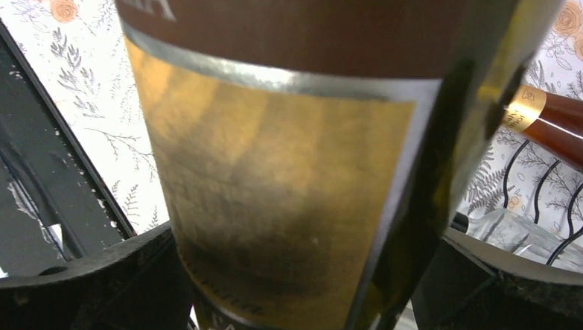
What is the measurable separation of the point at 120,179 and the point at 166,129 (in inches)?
12.82

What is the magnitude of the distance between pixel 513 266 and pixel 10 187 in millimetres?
437

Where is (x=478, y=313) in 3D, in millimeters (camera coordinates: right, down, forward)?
(45, 35, 74)

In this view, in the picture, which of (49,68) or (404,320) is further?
(49,68)

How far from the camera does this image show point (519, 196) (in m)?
0.338

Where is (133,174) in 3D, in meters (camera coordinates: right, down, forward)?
(-0.167, 0.010, 0.345)

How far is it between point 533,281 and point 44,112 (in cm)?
42.8

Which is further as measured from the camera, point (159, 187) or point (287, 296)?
point (159, 187)

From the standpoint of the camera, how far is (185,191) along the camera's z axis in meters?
0.066

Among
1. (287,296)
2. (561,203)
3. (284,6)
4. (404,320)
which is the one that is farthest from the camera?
(561,203)

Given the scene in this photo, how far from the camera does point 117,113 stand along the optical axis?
1.142ft

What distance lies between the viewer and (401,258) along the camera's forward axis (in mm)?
70

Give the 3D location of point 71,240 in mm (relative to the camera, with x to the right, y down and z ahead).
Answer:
(-230, 80, 340)

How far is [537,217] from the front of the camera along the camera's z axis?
33.5 cm

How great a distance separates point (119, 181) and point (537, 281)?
366 millimetres

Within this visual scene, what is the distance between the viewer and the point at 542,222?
0.336m

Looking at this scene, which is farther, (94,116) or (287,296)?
(94,116)

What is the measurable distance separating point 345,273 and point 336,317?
0.053 ft

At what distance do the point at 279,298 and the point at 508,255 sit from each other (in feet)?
0.206

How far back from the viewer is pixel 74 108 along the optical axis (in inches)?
13.73

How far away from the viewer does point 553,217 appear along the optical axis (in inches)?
13.20

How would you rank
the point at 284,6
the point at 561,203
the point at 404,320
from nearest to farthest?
the point at 284,6 < the point at 404,320 < the point at 561,203

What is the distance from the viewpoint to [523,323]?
0.192 feet
